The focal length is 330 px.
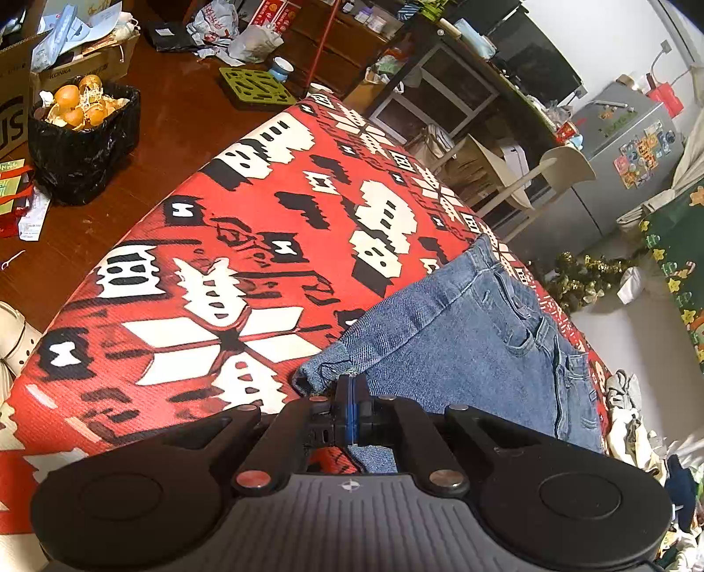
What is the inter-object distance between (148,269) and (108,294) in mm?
25

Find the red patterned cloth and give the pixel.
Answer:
[229,247]

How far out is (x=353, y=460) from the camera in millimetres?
160

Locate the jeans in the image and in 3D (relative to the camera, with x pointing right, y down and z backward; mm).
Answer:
(475,348), at (106, 35, -264)

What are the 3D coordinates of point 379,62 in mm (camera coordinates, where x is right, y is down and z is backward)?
(146, -1235, -1309)

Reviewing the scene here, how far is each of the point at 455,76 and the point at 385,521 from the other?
1.994 m

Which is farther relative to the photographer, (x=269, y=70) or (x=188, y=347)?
(x=269, y=70)

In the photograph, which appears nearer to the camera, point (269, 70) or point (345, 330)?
point (345, 330)

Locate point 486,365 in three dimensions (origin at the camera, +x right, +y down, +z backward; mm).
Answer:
(117, 51, -263)

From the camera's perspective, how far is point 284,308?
18.3 cm

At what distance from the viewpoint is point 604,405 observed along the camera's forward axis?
1.663 ft

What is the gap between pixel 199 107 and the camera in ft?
3.128

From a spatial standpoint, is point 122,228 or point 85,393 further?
point 122,228

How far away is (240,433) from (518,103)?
176.5 cm

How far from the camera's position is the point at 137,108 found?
53.6 centimetres

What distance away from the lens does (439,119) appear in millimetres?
1634

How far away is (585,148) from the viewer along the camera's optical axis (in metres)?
1.255

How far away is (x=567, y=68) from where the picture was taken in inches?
49.09

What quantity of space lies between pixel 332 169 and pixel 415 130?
1748 millimetres
